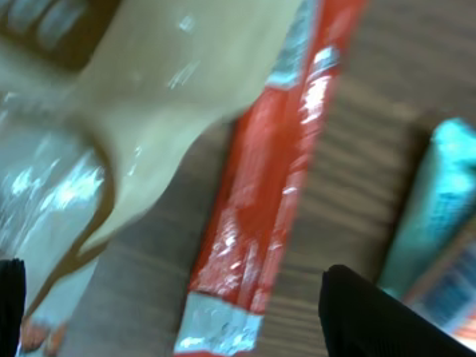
The thin red packet at pixel 278,129 - right of the hand or not? Write 1 for yes and 0 for no. 1
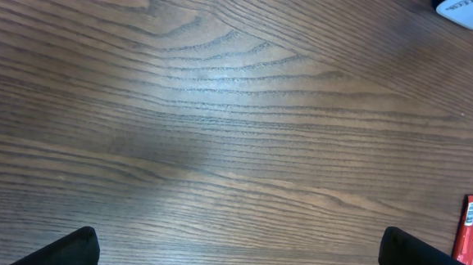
The thin red packet at pixel 467,232 - right of the hand or not? Write 1 for yes and 0 for no. 1
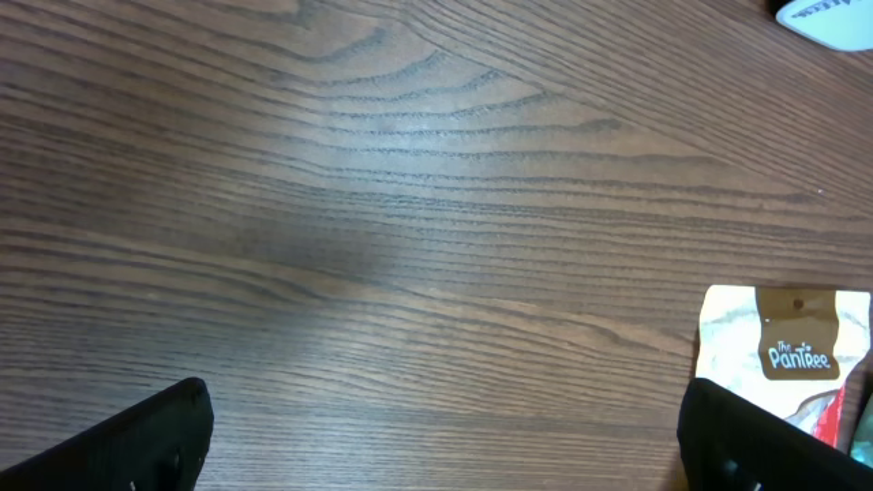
The packet at pixel 783,334 - right of the hand or not? Write 1 for yes and 0 for no. 1
